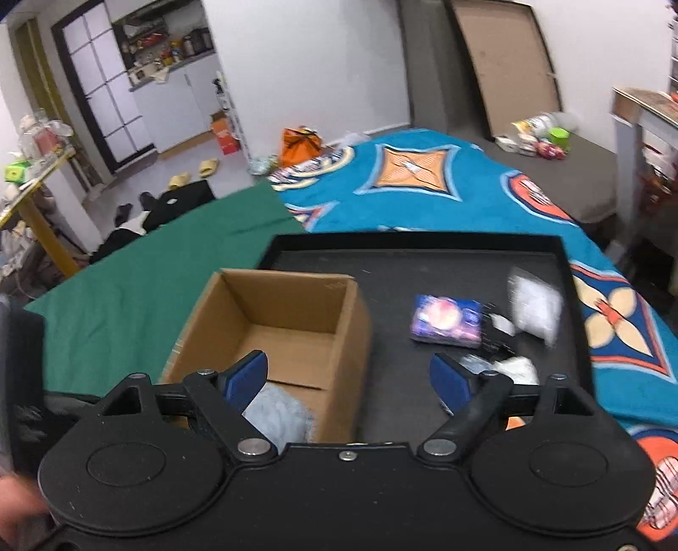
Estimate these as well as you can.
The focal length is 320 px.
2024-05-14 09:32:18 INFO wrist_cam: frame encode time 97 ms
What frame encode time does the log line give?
The log line gives a frame encode time of 97 ms.

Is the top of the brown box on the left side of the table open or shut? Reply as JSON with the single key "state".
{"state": "open"}

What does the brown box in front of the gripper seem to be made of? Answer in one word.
Cardboard

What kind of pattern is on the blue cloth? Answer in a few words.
Colourful flower-like motifs in bordered shapes

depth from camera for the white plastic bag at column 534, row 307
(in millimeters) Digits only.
268

